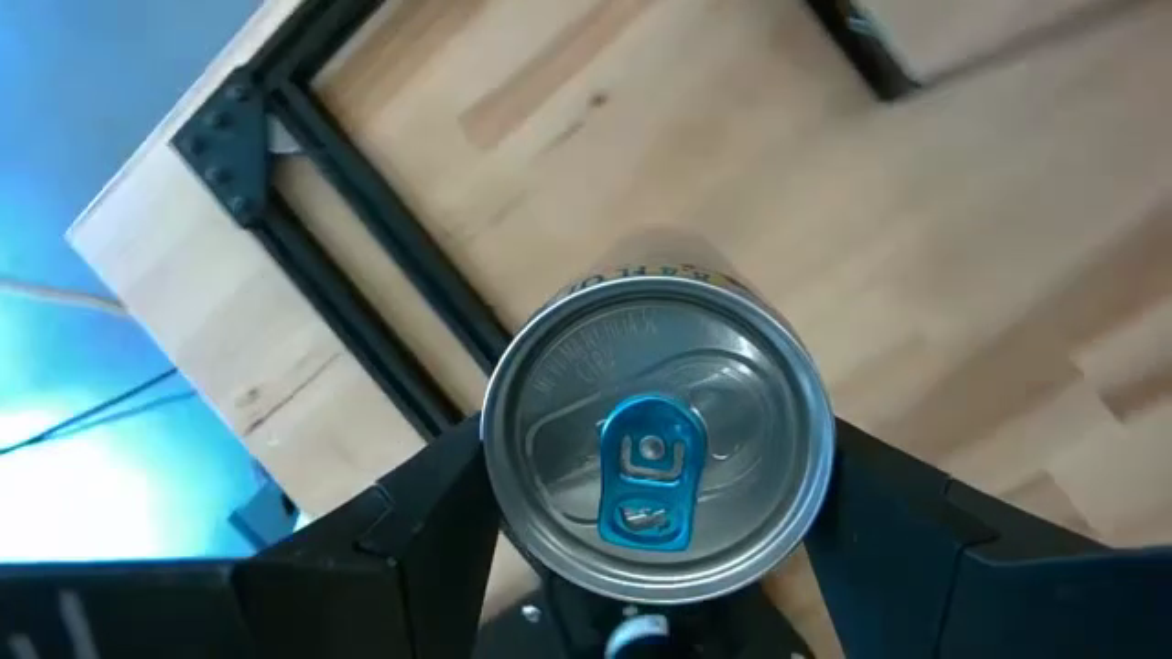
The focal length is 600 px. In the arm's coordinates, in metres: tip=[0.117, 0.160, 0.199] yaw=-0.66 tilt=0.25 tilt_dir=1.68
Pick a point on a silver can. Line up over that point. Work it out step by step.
Silver can: at (654, 449)
Spot straight below the gripper: (644, 438)
Gap right in the picture ≈ 0.004 m
Gap up in the picture ≈ 0.008 m
Picture right, in the arm's axes = (cos(yaw), sin(yaw)) = (cos(-0.66), sin(-0.66)) = (0.790, -0.613)
Picture up, in the arm's axes = (-sin(yaw), cos(yaw)) = (0.613, 0.790)
Move = gap right · picture right + gap up · picture up = 0.004 · (0.790, -0.613) + 0.008 · (0.613, 0.790) = (0.008, 0.004) m
Goal = tip + move = (0.117, 0.160) + (0.008, 0.004) = (0.125, 0.164) m
Distance to move = √(0.008² + 0.004²) = 0.009 m
Lined up before the move (within 0.02 m)? 0.009 < 0.02, so yes
